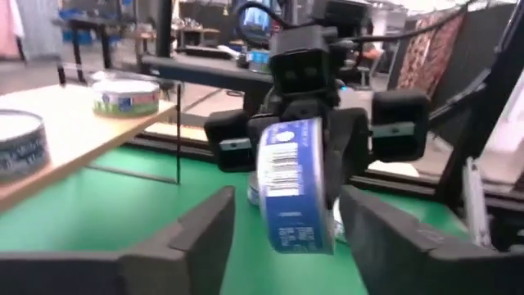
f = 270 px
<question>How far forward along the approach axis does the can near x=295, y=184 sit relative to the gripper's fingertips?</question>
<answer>2.5cm</answer>
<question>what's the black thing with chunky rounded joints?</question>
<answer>a robot arm or gripper</answer>
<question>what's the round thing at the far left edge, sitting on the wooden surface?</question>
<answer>a short tin</answer>
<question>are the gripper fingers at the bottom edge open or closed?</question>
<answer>open</answer>
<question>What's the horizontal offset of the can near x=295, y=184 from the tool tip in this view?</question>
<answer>0.5cm to the right</answer>
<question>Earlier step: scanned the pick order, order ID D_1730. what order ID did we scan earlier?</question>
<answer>D_1730</answer>
